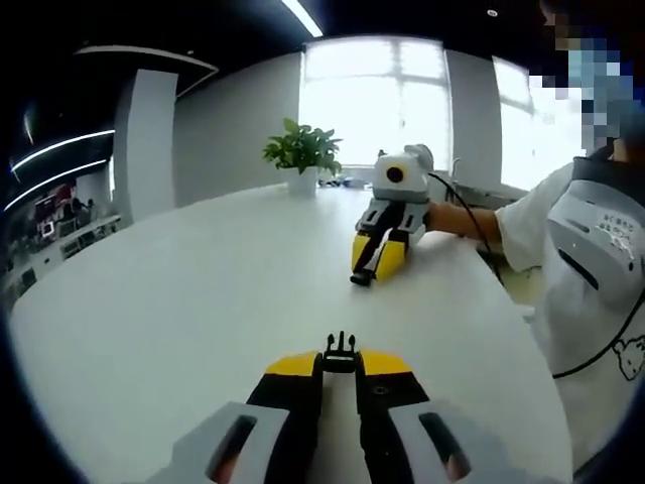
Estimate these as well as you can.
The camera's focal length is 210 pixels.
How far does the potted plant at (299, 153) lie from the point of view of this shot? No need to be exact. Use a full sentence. From where the picture was taken, the potted plant at (299, 153) is about 34 inches away.
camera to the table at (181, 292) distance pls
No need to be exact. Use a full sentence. The distance between the camera and the table at (181, 292) comes out to 9 inches.
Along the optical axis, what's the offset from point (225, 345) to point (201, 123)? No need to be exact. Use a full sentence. Measured from the camera, point (201, 123) sits behind point (225, 345) by 91 inches.
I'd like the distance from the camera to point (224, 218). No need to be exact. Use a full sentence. Looking through the camera, point (224, 218) is about 23 inches away.
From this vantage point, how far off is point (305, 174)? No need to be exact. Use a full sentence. The distance between the lens and point (305, 174) is 36 inches.
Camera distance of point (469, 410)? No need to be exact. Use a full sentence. The distance between the lens and point (469, 410) is 4 inches.
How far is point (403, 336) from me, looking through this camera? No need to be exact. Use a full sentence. Point (403, 336) lies at roughly 7 inches from the camera.
